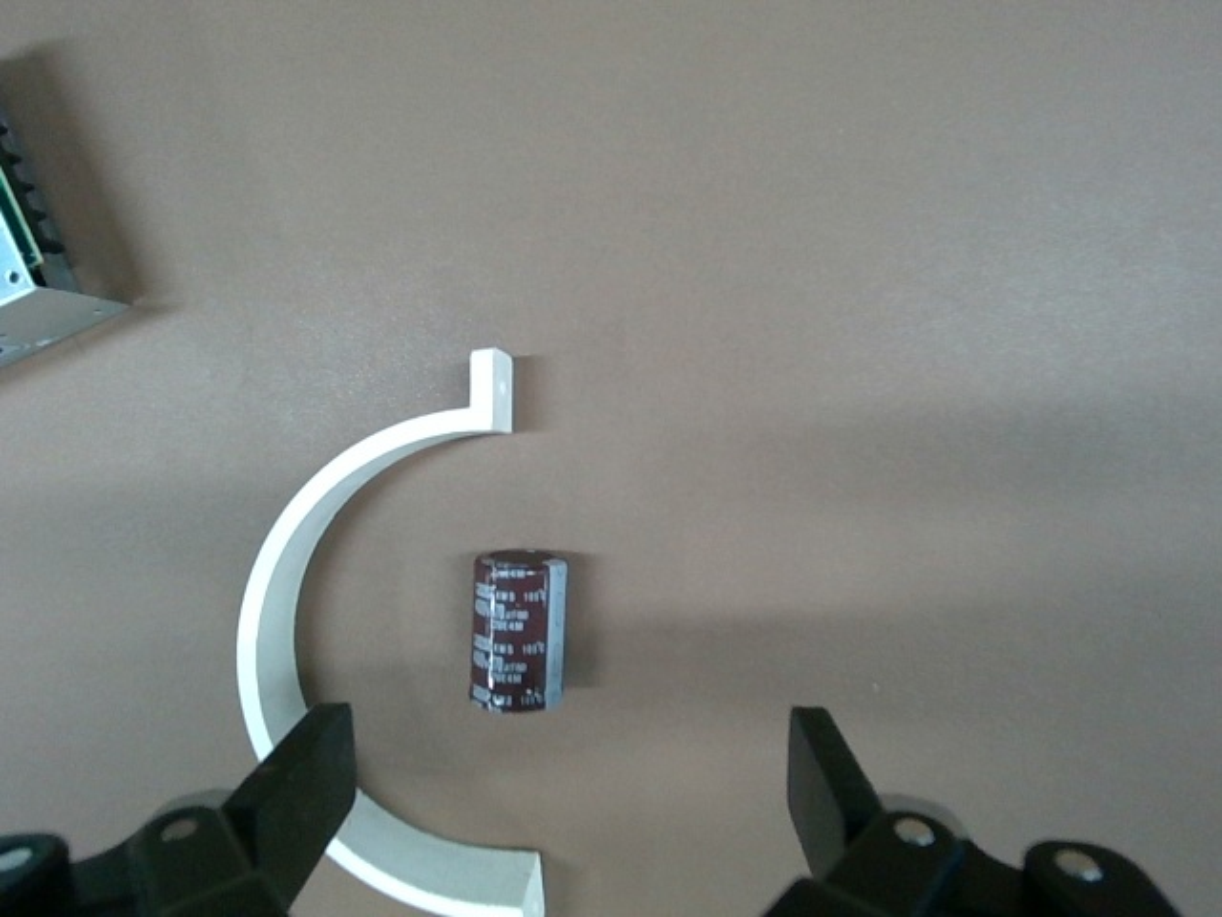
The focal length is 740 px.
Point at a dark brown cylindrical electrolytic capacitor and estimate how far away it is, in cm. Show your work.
Location: (520, 583)
Endpoints: (474, 629), (562, 632)
Size in the image = √((562 - 474)² + (632 - 629)²) = 88 px
Actual size ≈ 2.7 cm
Distance = focal length × actual size / size in the image = 740 × 2.7 / 88 = 22.7 cm
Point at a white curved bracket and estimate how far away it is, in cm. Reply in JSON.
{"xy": [430, 874], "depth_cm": 24.6}
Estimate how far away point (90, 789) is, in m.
0.271
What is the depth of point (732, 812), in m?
0.254
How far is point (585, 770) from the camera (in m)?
0.257
